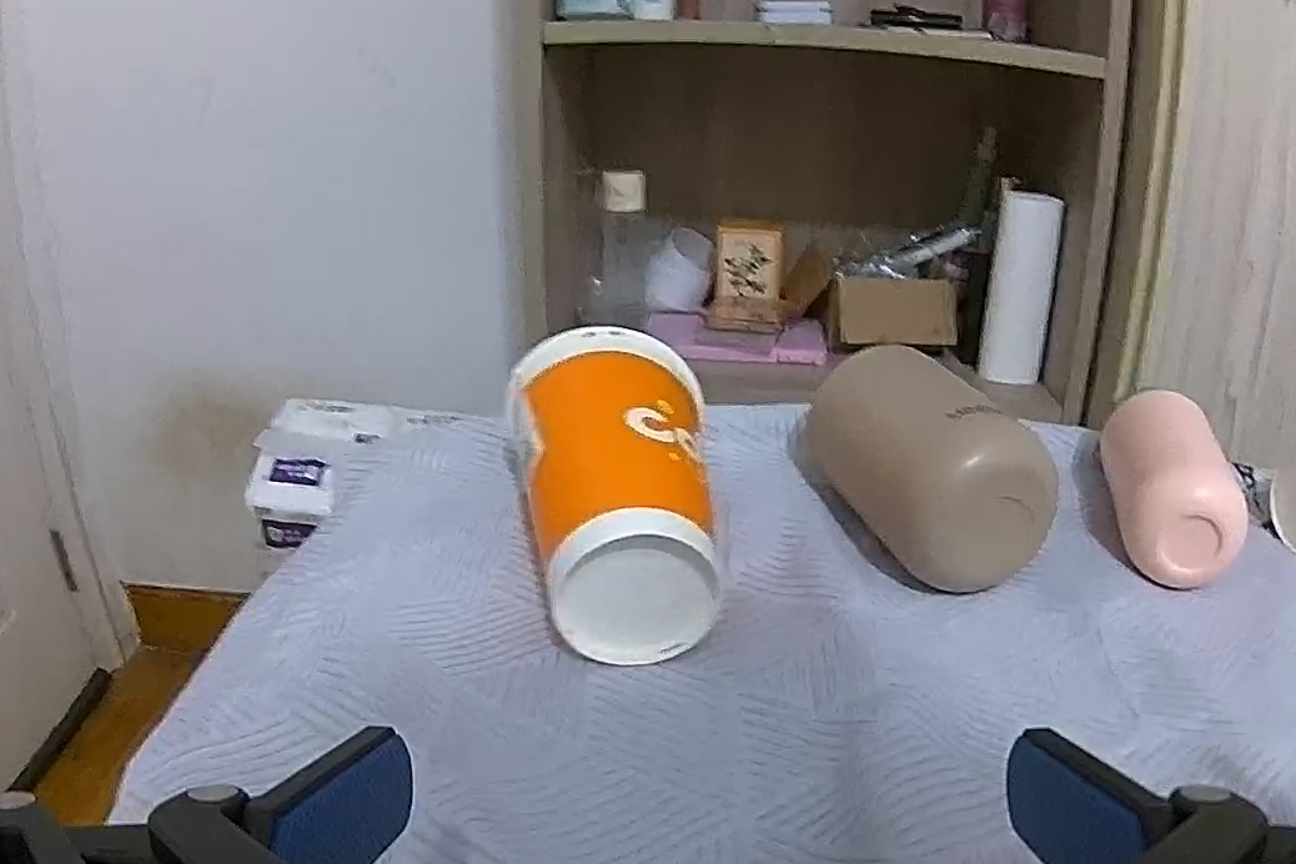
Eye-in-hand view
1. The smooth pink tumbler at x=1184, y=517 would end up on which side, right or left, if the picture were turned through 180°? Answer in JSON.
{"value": "left"}
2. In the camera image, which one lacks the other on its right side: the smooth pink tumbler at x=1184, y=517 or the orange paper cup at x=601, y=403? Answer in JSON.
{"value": "the smooth pink tumbler"}
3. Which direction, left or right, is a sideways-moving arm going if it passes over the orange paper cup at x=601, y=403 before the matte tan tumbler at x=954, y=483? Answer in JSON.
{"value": "right"}
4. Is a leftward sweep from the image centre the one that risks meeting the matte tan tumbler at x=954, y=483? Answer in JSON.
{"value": "no"}
